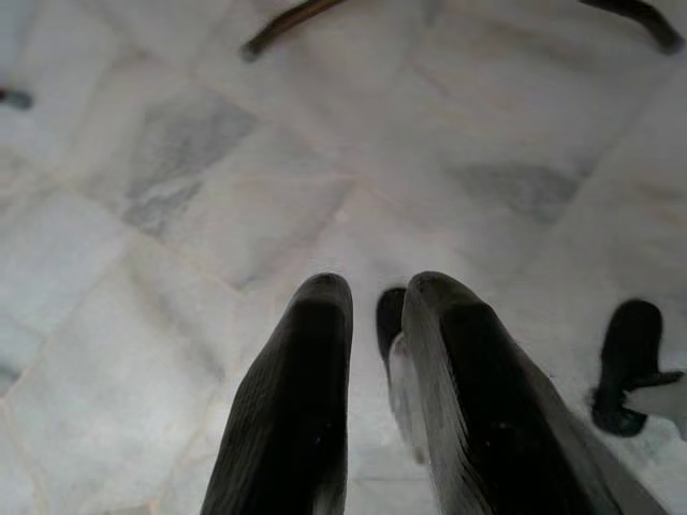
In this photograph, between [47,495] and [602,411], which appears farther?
[47,495]

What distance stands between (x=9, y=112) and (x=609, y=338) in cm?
105.8

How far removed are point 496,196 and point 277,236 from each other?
343 mm

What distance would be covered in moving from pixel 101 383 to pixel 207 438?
0.641ft

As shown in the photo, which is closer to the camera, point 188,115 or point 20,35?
point 188,115

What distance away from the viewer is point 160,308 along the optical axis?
696 millimetres

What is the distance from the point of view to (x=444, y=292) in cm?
8.1

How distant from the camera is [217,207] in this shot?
2.280 ft

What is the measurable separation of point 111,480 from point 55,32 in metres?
0.82

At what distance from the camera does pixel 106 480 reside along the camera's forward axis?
69.5 centimetres

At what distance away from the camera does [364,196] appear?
0.68 metres

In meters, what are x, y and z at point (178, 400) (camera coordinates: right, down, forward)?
(-0.266, 0.229, 0.688)

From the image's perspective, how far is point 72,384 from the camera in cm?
70.4

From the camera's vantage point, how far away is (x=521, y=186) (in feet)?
2.19

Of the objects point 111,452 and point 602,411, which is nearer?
point 602,411

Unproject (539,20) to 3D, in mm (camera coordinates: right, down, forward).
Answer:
(352, -430, 792)

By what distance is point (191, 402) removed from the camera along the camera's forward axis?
0.69 meters
